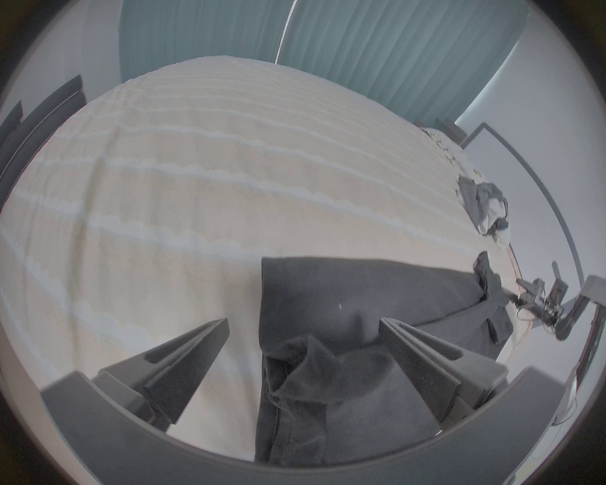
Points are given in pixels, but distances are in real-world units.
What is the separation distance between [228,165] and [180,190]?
0.06 metres

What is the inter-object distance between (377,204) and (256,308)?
0.20m

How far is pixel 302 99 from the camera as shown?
0.35 m

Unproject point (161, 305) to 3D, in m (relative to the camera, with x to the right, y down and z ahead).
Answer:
(-0.097, 0.044, 0.087)

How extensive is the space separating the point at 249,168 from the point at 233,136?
73 mm

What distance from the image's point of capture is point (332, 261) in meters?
0.13

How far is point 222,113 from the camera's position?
21.0 cm

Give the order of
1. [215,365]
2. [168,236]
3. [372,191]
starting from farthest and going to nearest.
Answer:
[372,191], [168,236], [215,365]

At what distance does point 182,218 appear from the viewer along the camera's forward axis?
119mm

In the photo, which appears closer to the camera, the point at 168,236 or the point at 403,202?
the point at 168,236

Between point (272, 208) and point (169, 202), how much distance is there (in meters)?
0.10

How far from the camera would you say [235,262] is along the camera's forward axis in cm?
11.9

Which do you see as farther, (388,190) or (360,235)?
(388,190)

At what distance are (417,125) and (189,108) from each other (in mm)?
1831

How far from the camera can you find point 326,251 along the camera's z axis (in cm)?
15.0

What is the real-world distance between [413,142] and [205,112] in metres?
0.76

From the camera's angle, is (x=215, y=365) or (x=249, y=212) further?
(x=249, y=212)

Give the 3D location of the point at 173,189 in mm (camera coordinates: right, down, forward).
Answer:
(-122, -50, 126)

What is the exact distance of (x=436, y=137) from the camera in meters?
0.86

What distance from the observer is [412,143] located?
516mm

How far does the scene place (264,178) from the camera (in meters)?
0.17

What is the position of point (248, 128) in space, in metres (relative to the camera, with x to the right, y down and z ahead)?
(-0.080, -0.167, 0.205)

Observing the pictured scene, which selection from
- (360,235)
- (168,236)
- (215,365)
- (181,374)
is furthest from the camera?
(360,235)
